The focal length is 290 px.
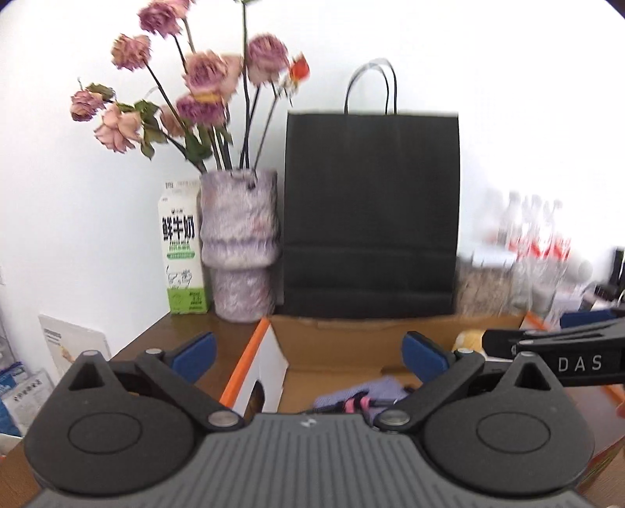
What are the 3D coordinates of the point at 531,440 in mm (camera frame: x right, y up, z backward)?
(47, -38, -40)

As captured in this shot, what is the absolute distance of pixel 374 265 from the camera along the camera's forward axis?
0.413m

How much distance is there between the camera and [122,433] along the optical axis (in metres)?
0.045

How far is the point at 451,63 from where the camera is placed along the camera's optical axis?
41.3 centimetres

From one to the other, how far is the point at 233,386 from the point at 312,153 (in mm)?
321

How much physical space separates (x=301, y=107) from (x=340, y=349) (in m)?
0.408

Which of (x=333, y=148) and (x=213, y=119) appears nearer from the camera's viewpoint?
(x=213, y=119)

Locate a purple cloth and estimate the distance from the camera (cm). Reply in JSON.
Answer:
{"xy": [375, 391], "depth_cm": 27.8}

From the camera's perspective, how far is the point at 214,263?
1.414 ft

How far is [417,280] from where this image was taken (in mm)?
406

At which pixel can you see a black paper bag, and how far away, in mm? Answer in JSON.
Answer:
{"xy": [371, 211], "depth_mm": 398}

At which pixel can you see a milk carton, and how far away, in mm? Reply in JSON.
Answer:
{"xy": [182, 250], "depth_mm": 463}

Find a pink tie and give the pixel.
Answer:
(356, 405)

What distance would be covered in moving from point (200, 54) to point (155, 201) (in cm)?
36.3

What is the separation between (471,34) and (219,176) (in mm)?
567

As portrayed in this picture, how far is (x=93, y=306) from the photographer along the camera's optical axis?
0.649 metres

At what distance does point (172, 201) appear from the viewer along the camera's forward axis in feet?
1.457

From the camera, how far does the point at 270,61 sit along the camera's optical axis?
0.298m

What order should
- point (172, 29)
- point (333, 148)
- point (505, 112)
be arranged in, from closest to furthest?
point (172, 29) → point (333, 148) → point (505, 112)

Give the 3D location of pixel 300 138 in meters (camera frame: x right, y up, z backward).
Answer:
(-0.014, 0.177, -0.393)

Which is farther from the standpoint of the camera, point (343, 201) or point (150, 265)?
point (150, 265)
